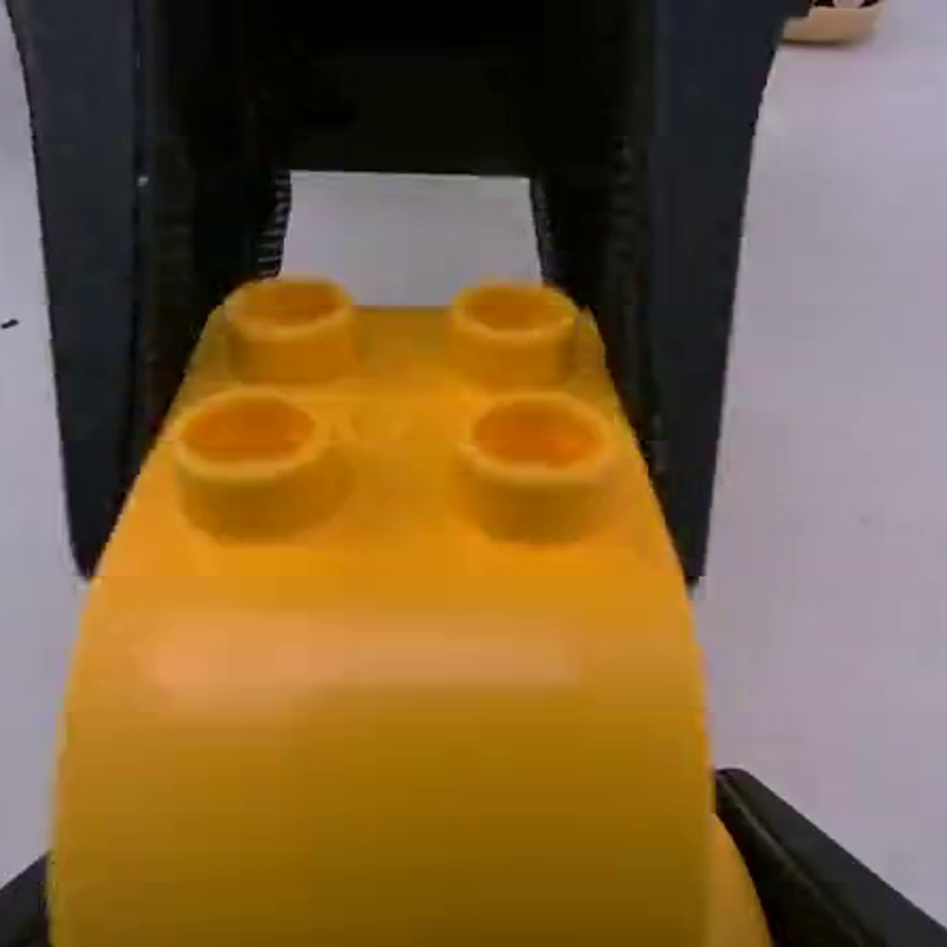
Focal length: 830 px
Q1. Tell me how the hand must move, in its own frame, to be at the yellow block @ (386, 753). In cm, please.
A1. 0.4 cm left, 4.4 cm up and 3.8 cm back

